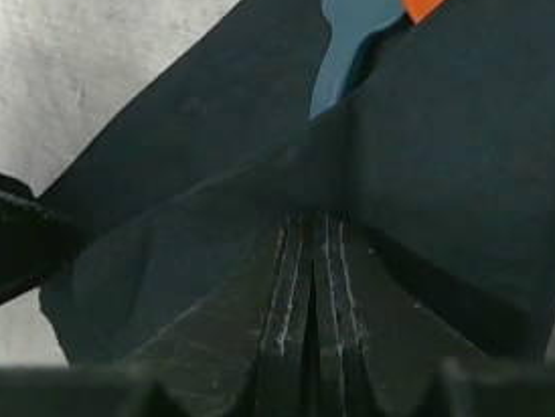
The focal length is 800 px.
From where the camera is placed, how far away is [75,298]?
8.26 inches

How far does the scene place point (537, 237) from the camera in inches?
4.89

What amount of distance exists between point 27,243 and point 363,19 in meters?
0.100

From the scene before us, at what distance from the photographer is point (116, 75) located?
8.39 inches

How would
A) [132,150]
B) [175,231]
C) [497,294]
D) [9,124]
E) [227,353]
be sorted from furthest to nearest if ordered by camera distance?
[9,124] → [132,150] → [175,231] → [497,294] → [227,353]

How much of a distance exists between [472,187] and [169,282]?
0.079 meters

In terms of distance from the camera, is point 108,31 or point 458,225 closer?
point 458,225

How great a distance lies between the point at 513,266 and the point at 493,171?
1.6cm

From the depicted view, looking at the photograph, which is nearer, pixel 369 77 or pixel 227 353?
pixel 227 353

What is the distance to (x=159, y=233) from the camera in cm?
18.0

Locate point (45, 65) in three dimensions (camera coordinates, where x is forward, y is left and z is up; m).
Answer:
(0.238, 0.069, 0.043)

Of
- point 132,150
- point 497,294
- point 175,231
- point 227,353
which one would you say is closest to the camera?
point 227,353

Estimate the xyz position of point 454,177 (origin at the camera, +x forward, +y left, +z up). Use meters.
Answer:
(0.131, -0.029, 0.005)

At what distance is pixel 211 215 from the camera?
168 mm

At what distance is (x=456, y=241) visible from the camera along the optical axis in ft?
0.435

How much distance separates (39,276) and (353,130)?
3.73 inches

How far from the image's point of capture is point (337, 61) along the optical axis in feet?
0.492

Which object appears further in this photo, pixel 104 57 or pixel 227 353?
pixel 104 57

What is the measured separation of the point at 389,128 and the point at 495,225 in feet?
0.085

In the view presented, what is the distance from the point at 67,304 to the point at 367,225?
101 mm

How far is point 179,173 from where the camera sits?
0.630ft

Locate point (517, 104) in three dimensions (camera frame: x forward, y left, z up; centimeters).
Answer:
(12.3, -3.8, 1.6)

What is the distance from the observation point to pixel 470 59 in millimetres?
127
